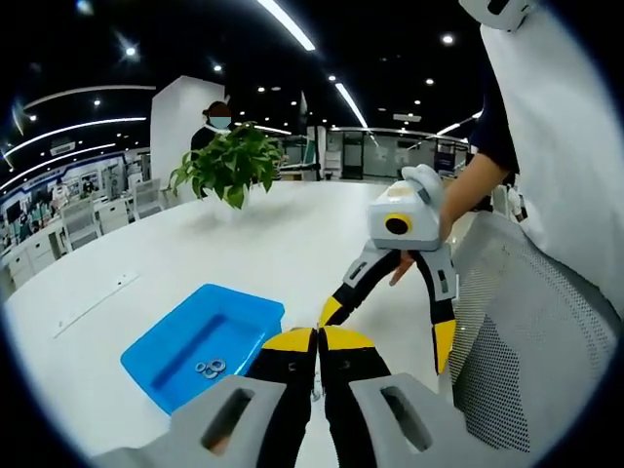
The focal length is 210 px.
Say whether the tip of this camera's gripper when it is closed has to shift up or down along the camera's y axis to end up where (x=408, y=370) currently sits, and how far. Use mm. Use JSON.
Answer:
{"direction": "down", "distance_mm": 90}

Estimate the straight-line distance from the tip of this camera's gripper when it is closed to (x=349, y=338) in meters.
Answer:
0.03

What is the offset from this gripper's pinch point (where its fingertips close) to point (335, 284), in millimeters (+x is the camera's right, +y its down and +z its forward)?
(30, 25, 228)

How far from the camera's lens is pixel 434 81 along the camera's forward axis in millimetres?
2764

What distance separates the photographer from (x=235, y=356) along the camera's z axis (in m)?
0.19

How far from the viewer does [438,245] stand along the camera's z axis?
0.19 m

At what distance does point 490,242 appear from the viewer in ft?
0.75

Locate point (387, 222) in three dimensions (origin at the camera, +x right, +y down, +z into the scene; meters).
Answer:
(0.069, -0.012, 0.191)

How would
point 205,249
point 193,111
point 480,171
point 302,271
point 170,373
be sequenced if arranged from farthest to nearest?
1. point 193,111
2. point 205,249
3. point 302,271
4. point 480,171
5. point 170,373

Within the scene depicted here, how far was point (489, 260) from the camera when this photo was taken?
222 millimetres

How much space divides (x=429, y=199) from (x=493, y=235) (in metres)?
0.17

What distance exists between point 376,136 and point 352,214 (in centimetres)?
518.7

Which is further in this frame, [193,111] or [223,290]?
[193,111]

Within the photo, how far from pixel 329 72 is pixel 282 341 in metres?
4.34

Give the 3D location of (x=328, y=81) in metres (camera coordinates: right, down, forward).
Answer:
(0.243, -3.150, 3.360)

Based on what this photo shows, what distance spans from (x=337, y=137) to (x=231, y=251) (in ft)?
18.06

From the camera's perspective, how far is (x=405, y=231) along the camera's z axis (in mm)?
187

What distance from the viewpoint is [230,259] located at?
1.389ft

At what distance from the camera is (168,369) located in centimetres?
15.1

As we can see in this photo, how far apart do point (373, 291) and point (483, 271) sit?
183 mm

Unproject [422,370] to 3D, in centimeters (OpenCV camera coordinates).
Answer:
(11.8, 15.0, 16.9)

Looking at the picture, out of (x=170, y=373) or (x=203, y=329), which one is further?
(x=203, y=329)

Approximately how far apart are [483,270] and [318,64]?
403.5 cm

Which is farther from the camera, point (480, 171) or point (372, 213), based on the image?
point (480, 171)

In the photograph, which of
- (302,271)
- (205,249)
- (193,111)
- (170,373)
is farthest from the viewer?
(193,111)

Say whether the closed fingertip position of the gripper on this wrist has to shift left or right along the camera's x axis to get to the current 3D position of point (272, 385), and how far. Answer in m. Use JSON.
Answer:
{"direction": "left", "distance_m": 0.018}

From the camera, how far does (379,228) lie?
0.663 ft
